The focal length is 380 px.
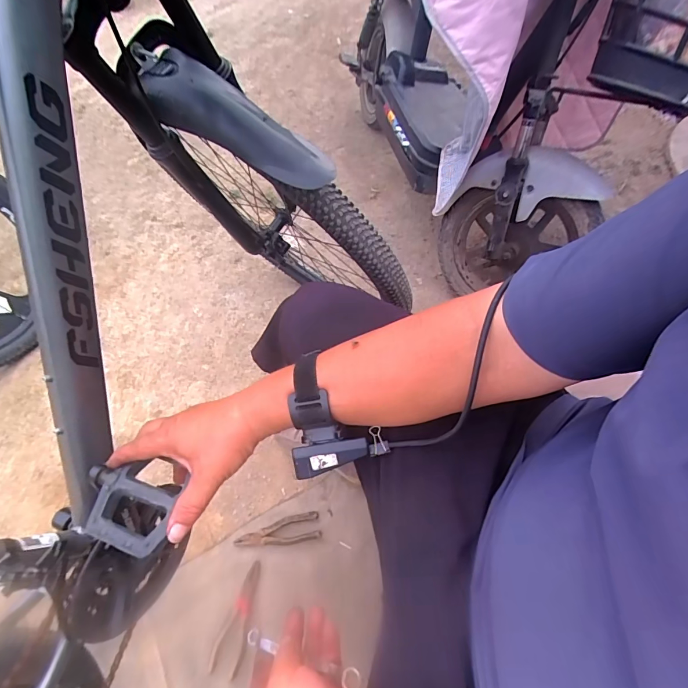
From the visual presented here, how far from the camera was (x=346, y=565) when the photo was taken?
0.677 m

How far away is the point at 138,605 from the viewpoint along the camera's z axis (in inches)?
18.83

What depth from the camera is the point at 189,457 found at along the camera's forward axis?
1.116ft

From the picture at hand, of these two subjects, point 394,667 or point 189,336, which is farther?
point 189,336

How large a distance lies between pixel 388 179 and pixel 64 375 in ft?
3.756

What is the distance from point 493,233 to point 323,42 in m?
1.515

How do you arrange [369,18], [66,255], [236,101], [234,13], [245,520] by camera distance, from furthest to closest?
[234,13] > [369,18] > [245,520] > [236,101] > [66,255]

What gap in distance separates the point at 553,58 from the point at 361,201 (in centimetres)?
63.1

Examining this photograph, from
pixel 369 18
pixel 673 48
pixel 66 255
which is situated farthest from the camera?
pixel 369 18

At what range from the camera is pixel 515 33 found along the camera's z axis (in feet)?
1.873

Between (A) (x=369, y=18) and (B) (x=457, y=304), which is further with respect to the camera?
(A) (x=369, y=18)

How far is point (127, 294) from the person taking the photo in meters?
1.092

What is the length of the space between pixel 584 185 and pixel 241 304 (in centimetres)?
83.2

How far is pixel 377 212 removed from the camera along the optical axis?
1.171m

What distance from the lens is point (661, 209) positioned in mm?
204

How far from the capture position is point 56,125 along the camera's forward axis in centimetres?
33.5

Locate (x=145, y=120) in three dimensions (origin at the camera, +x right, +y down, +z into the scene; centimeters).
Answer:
(-23.5, -26.3, 44.9)

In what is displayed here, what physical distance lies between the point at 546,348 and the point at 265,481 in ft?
2.284

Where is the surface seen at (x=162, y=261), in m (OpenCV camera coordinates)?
(-0.549, -0.250, 1.149)

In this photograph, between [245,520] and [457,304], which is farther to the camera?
[245,520]

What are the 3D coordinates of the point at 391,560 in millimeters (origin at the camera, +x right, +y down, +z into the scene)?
(42, 191, 336)

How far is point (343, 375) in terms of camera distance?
32.2cm

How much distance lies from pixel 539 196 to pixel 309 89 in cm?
130.7
